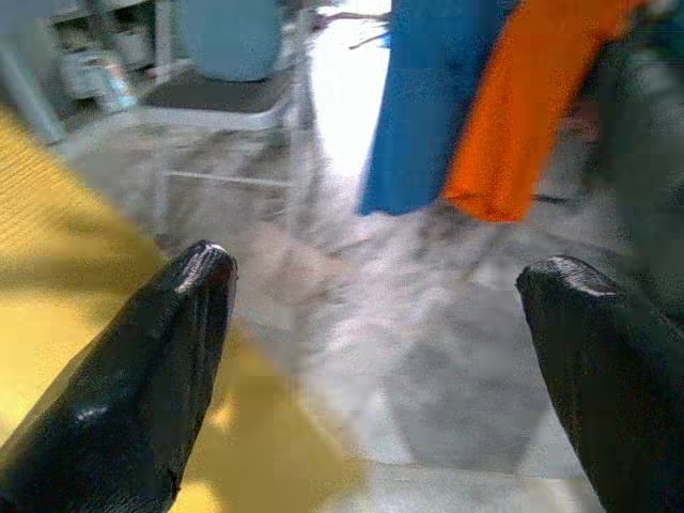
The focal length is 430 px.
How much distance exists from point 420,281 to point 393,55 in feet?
1.722

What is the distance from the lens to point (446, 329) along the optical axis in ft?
3.184

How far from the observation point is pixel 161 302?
7.2cm

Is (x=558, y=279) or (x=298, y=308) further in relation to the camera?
(x=298, y=308)

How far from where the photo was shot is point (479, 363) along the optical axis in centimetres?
91.2

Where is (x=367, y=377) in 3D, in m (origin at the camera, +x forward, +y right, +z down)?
(0.899, 0.050, 0.258)

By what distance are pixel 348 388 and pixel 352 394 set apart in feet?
0.048

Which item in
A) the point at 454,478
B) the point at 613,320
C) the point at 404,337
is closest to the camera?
the point at 613,320

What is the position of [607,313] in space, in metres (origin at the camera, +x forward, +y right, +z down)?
(0.071, 0.044, 0.010)

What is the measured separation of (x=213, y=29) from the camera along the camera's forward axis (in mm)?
1056

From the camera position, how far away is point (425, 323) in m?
0.983

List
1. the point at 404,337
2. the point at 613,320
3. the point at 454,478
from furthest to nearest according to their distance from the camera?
1. the point at 404,337
2. the point at 454,478
3. the point at 613,320

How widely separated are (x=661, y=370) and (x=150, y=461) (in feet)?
0.244

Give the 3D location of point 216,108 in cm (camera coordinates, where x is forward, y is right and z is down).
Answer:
(97.9, -28.8, -32.9)

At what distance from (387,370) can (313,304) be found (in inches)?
9.28

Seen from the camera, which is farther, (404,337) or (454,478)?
(404,337)

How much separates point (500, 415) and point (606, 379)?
0.868 metres

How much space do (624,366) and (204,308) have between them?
7.1 cm

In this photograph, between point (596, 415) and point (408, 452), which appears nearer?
point (596, 415)

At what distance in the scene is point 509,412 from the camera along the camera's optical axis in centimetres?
84.7

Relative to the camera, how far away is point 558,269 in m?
0.089

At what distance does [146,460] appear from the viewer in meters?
0.063

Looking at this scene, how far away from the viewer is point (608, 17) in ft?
2.672
